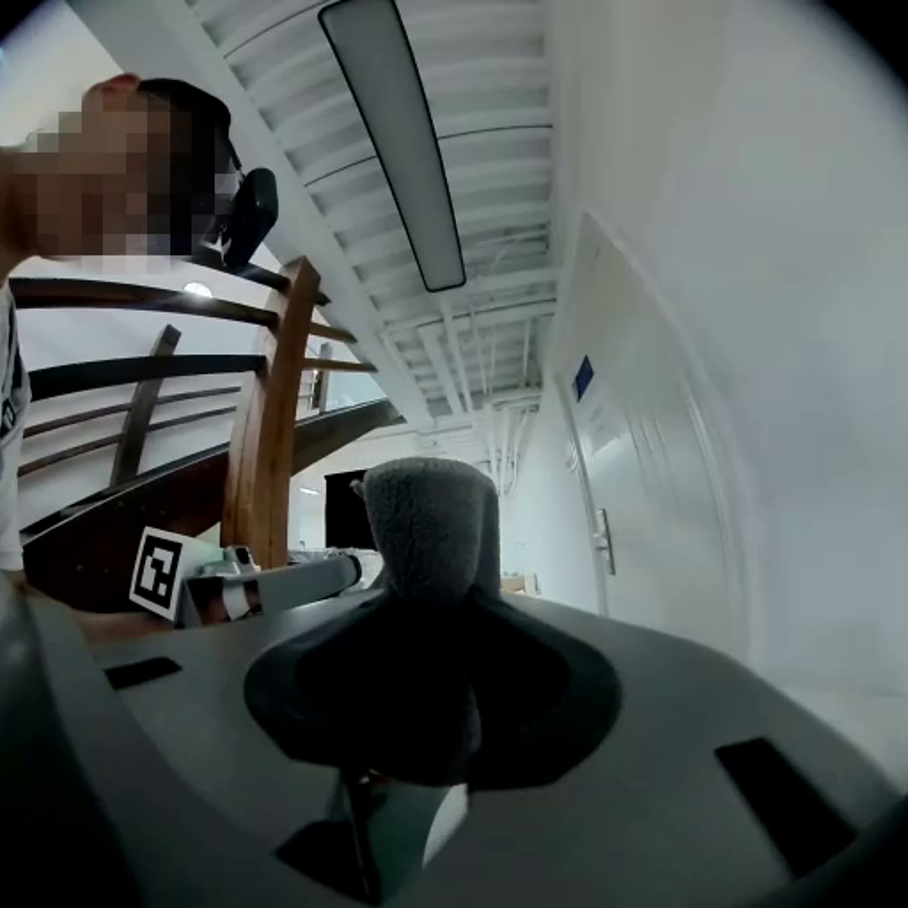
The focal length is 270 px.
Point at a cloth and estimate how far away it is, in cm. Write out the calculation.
Location: (431, 522)
Opposite edges: (426, 458), (433, 599)
Span in pixels = √((433 - 426)² + (599 - 458)²) = 141 px
Real span ≈ 5.1 cm
Distance from the camera = focal length × real span / span in pixels = 270 × 5.1 / 141 = 9.8 cm
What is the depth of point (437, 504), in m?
0.091
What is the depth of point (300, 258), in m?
1.069
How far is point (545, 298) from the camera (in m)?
1.447
